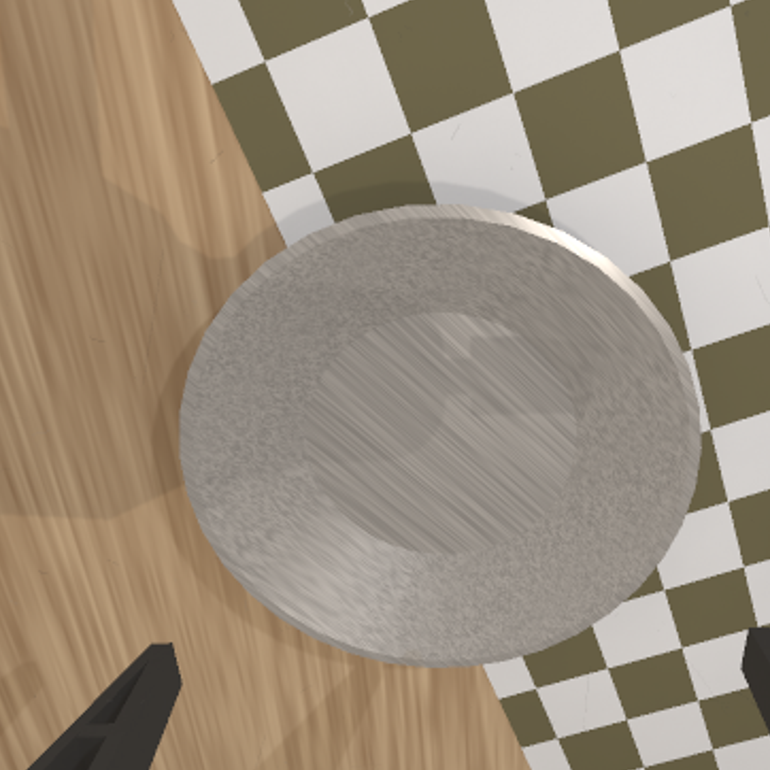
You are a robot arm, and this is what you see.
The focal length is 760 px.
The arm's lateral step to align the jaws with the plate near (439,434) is 0.5 cm to the left.
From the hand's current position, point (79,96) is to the left.
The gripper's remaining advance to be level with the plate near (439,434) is 10.6 cm.
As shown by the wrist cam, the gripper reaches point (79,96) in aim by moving up.
